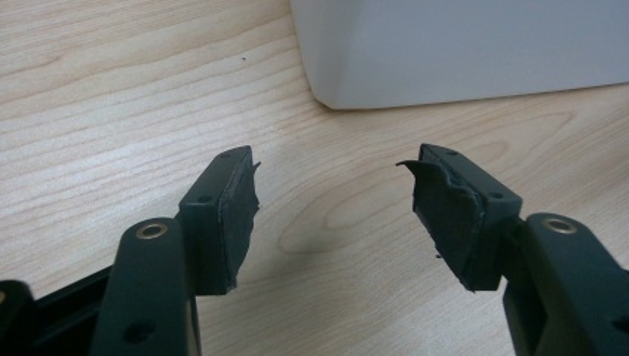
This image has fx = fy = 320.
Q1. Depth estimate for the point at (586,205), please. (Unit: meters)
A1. 0.173 m

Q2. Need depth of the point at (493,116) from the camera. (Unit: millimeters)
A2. 188 mm

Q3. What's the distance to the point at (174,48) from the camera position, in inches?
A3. 7.3 in

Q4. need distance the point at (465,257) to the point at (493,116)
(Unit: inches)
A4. 5.4 in

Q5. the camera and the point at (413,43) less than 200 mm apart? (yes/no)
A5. Yes

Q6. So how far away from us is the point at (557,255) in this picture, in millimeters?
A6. 62 mm

